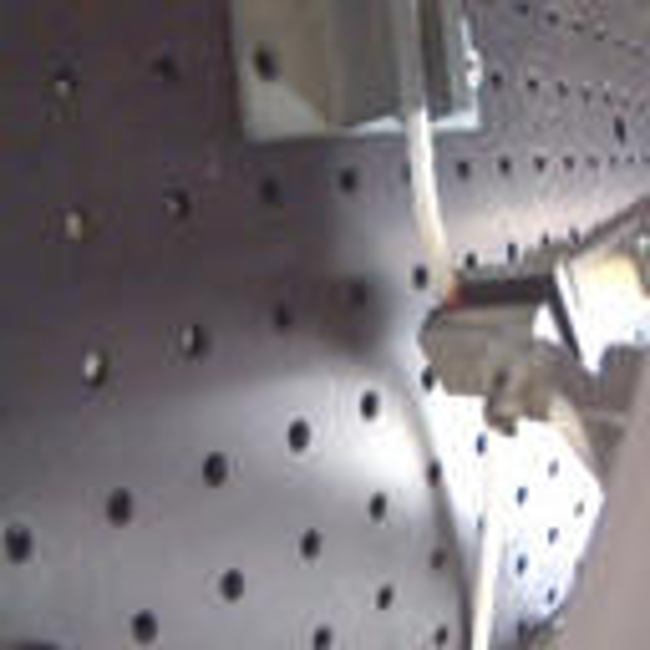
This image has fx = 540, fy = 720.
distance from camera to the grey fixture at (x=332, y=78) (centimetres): 13.7
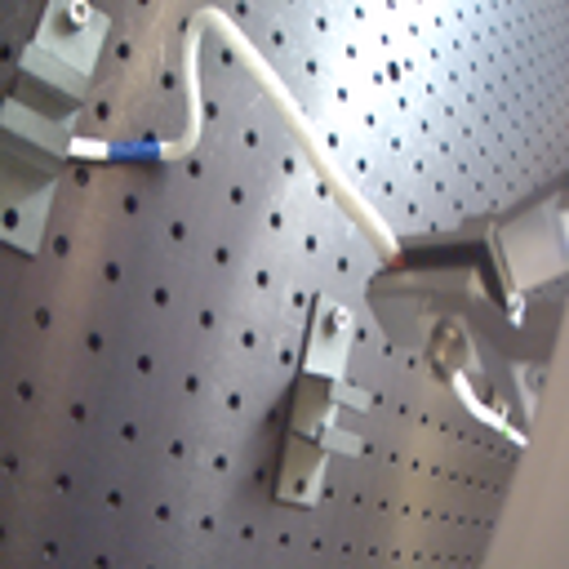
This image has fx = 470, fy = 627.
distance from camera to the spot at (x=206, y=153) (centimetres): 22.4
